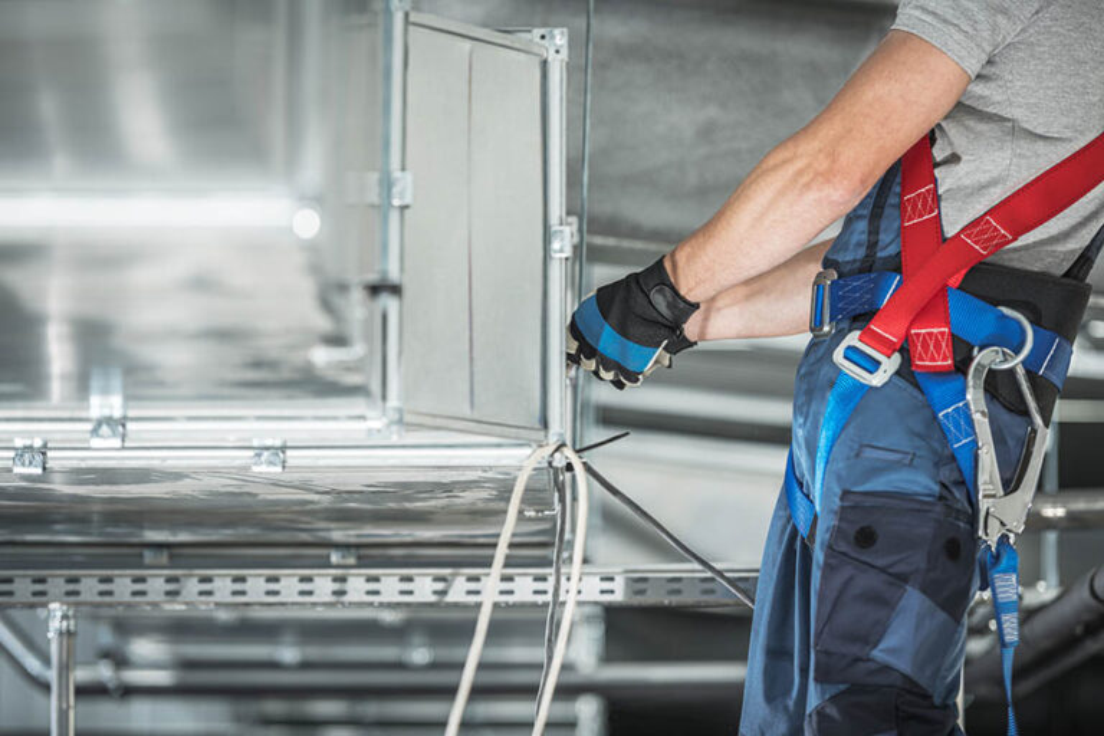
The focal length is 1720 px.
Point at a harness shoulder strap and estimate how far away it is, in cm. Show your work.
Position in the image: (919, 253)
Opposite edges: (916, 144), (933, 371)
Span in pixels = √((933 − 916)² + (371 − 144)²) = 228 px
Actual span ≈ 26.2 cm
Depth = focal length × actual span ÷ span in pixels = 1720 × 26.2 ÷ 228 = 197.6 cm
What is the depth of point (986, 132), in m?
1.98
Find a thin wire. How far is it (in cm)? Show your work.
Position in the image: (557, 580)
Opposite edges: (534, 706), (562, 473)
Span in pixels = √((562 − 534)² + (706 − 473)²) = 235 px
Actual span ≈ 28.4 cm
Depth = focal length × actual span ÷ span in pixels = 1720 × 28.4 ÷ 235 = 207.9 cm
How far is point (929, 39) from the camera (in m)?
1.90
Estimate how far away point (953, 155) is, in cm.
200.2
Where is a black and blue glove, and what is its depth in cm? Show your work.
Position in the image: (630, 327)
Opposite edges: (575, 364), (679, 293)
Span in pixels = √((679 − 575)² + (364 − 293)²) = 126 px
Actual span ≈ 15.9 cm
Depth = focal length × actual span ÷ span in pixels = 1720 × 15.9 ÷ 126 = 217.0 cm
